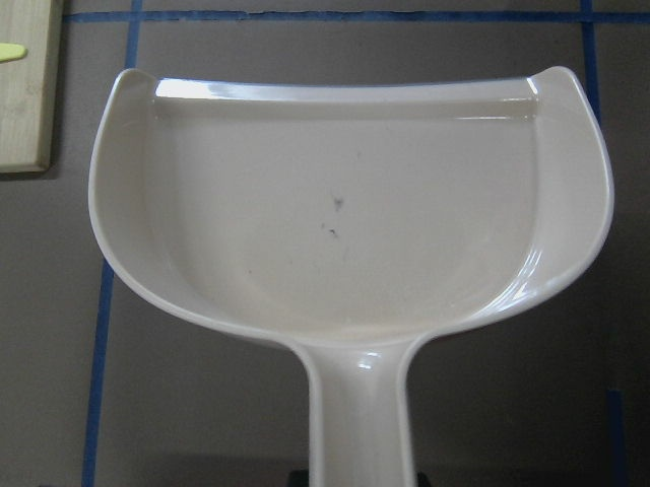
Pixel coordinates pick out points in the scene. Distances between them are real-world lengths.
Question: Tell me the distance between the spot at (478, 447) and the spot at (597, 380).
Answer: 10.3 centimetres

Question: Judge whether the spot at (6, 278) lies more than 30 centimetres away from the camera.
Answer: yes

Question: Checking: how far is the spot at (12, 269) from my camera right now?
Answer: 39.2 centimetres

